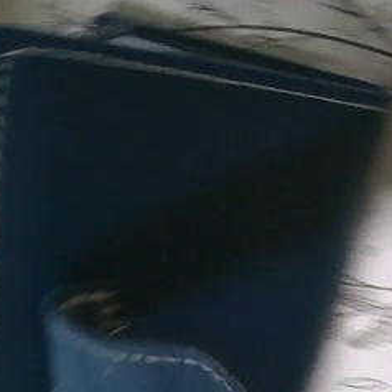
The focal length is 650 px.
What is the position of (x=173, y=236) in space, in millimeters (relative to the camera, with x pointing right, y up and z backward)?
(-4, -8, -121)

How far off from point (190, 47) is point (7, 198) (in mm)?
71

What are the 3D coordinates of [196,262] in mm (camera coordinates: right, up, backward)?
(0, -13, -126)

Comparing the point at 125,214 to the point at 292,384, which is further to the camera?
the point at 292,384

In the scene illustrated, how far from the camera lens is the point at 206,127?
11.7 cm

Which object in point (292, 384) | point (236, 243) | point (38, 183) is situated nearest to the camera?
point (38, 183)

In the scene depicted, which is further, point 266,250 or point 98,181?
point 266,250

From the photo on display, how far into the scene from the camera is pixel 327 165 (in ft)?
0.438

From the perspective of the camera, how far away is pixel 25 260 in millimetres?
108

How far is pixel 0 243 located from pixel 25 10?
101 millimetres

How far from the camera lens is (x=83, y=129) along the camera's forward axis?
4.18 inches

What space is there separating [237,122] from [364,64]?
0.035 m

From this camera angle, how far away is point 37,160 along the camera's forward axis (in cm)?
10.4

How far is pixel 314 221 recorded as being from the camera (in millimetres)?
137

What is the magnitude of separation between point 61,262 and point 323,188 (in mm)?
56

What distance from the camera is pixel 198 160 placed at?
119mm

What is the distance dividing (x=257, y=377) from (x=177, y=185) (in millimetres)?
54

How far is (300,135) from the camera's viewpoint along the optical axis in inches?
5.05

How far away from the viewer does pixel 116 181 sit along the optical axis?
112 millimetres

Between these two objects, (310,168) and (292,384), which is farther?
(292,384)

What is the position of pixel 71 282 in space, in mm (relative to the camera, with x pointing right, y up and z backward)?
(-21, -15, -113)

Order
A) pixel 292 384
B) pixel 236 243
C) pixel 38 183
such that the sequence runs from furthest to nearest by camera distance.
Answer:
pixel 292 384 → pixel 236 243 → pixel 38 183

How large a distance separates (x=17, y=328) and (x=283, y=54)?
8.1cm
